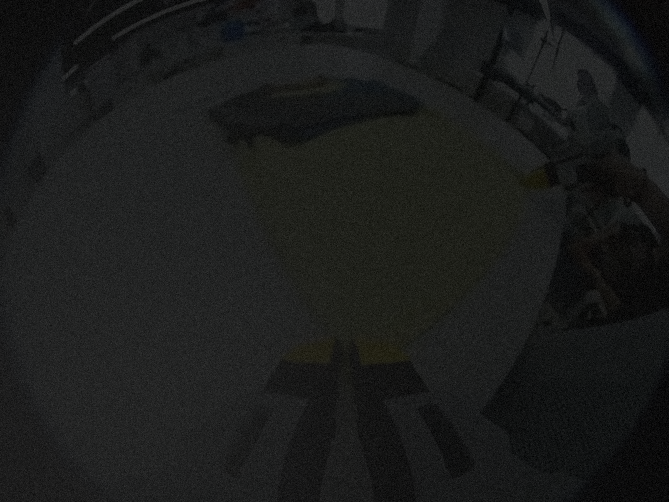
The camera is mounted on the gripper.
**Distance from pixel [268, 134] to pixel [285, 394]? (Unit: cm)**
My estimate is 23.2cm.

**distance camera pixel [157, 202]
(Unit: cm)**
Somewhere near 15.5cm.

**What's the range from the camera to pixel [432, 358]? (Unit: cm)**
Estimated at 11.5cm.

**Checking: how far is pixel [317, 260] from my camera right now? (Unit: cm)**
That's 14.2cm.

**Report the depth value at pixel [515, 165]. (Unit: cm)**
Roughly 27.3cm.

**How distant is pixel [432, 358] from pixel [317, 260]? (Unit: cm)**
Looks like 9.6cm.

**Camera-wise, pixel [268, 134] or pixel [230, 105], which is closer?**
Pixel [268, 134] is in front.

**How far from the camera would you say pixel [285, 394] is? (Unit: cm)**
Estimated at 6.2cm.

